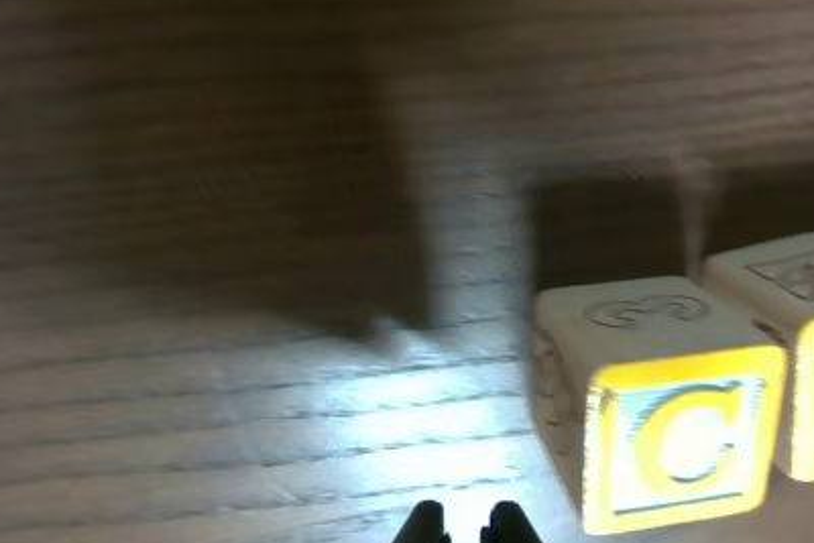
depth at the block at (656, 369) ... 9 cm.
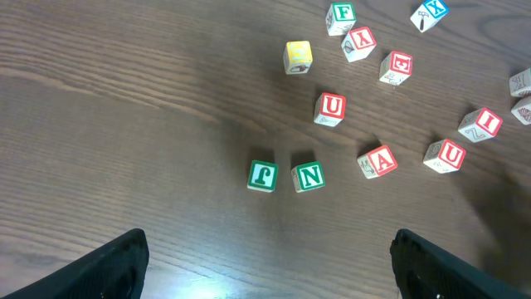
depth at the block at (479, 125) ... 35 cm.
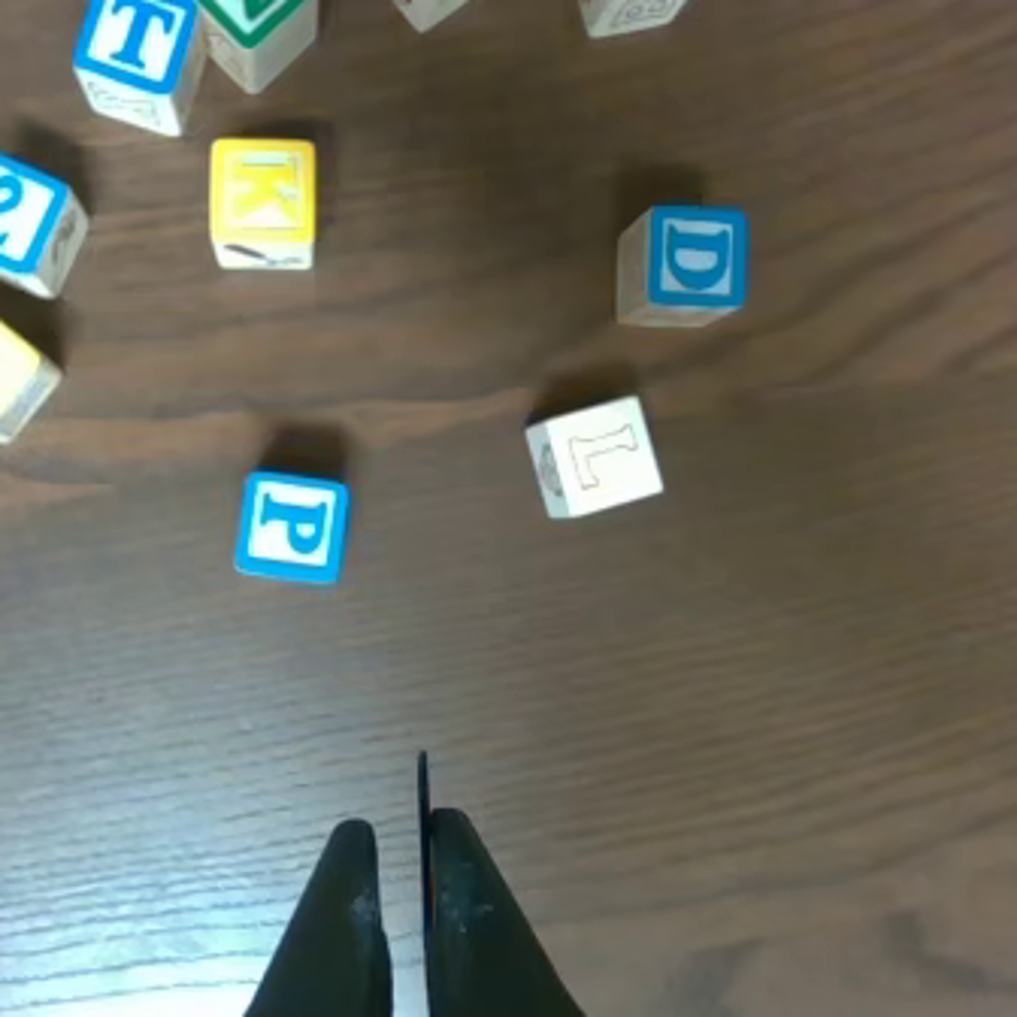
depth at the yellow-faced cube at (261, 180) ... 29 cm.
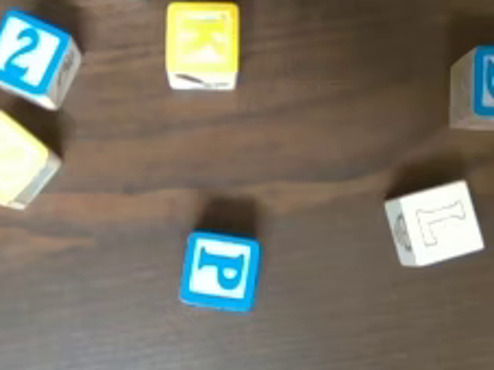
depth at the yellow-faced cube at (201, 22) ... 30 cm.
